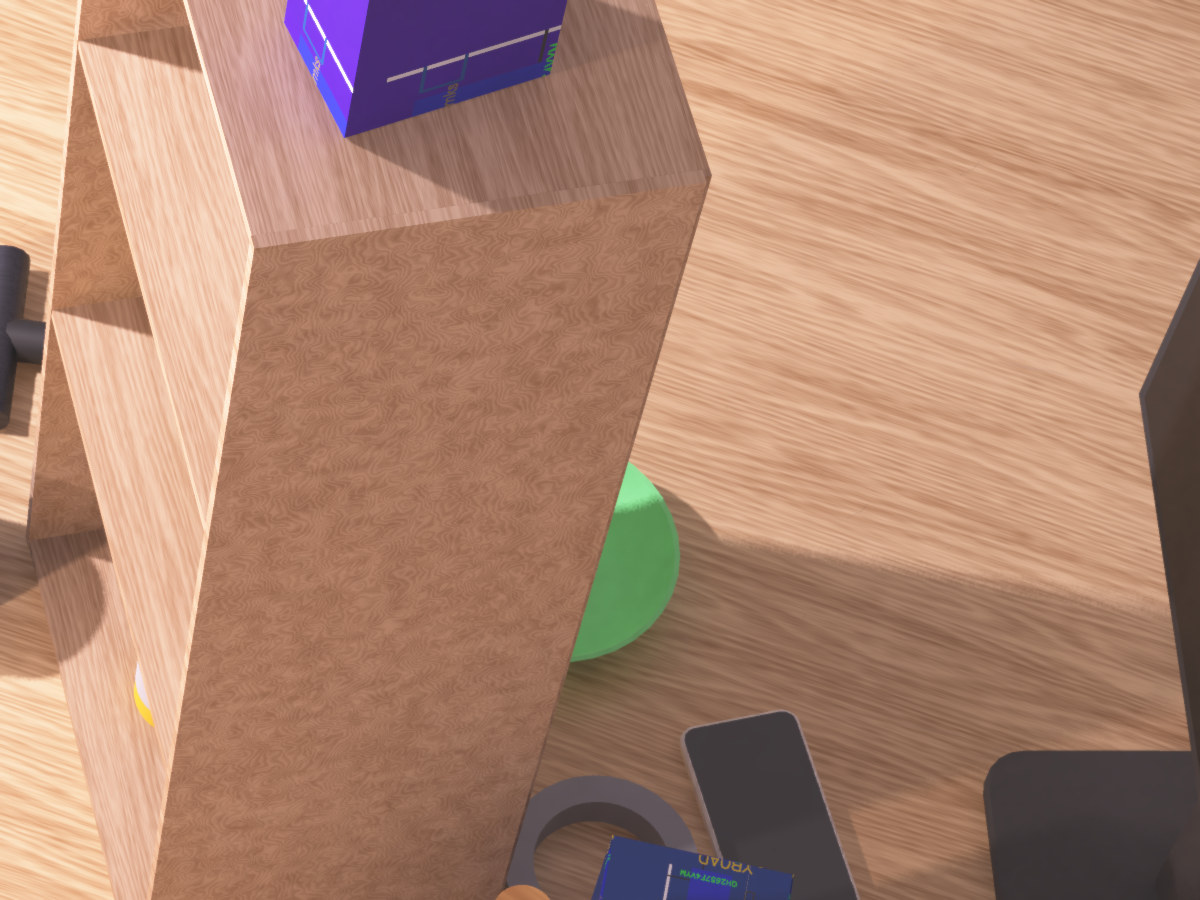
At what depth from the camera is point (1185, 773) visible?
289.2 cm

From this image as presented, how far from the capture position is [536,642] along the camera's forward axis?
250.2 centimetres

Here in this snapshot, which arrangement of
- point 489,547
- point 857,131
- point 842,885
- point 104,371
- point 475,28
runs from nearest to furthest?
point 475,28 < point 489,547 < point 104,371 < point 842,885 < point 857,131

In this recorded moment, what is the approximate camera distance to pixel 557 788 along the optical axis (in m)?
2.814

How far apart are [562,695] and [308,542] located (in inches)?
21.32

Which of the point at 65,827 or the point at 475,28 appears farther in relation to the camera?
the point at 65,827

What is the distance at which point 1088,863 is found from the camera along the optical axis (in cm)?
285.4

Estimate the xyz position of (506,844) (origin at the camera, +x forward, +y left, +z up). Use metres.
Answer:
(2.700, 0.049, -0.209)

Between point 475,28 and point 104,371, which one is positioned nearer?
point 475,28

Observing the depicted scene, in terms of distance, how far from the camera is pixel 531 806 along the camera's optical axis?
9.205ft

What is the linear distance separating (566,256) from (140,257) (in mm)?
288

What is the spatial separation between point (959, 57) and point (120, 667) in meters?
0.681

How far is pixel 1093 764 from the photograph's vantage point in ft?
9.471

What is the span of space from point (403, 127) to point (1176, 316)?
0.748m

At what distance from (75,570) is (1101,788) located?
0.590 meters

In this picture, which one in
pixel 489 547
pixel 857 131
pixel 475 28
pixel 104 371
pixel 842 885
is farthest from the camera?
pixel 857 131

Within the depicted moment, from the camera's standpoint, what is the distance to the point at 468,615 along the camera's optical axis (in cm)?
245.8

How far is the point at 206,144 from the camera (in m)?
2.433

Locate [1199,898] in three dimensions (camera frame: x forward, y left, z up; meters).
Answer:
(2.765, -0.325, -0.243)

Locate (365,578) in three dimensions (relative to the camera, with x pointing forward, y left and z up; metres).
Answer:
(2.396, 0.110, -0.060)

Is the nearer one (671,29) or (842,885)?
(842,885)

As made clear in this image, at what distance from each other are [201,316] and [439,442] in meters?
0.152

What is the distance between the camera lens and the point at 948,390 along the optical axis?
301.4 cm
